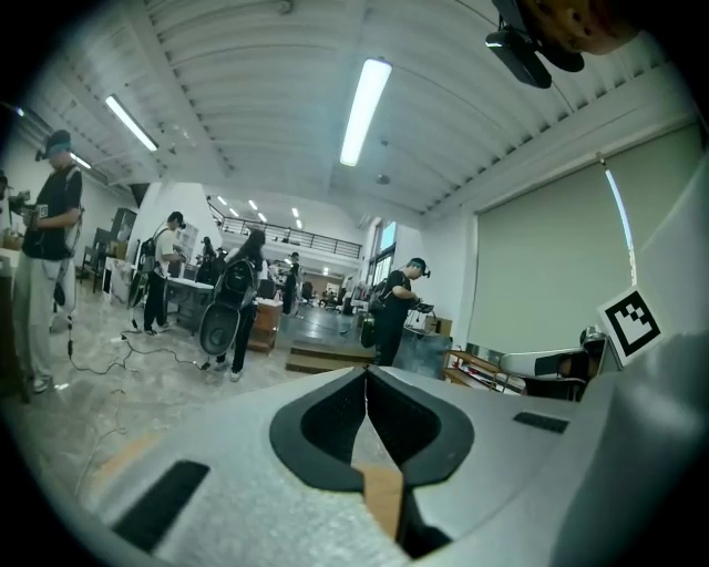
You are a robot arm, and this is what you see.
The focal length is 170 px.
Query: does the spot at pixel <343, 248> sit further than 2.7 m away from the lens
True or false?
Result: True.
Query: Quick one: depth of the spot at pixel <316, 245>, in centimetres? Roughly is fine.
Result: 498 cm.
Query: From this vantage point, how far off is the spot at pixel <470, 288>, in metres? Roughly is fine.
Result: 1.93 m.
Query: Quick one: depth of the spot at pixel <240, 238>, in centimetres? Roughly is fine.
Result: 467 cm.
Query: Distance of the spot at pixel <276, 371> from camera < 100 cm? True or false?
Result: False.
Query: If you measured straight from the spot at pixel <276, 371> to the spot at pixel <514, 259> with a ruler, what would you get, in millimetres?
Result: 2998 mm.
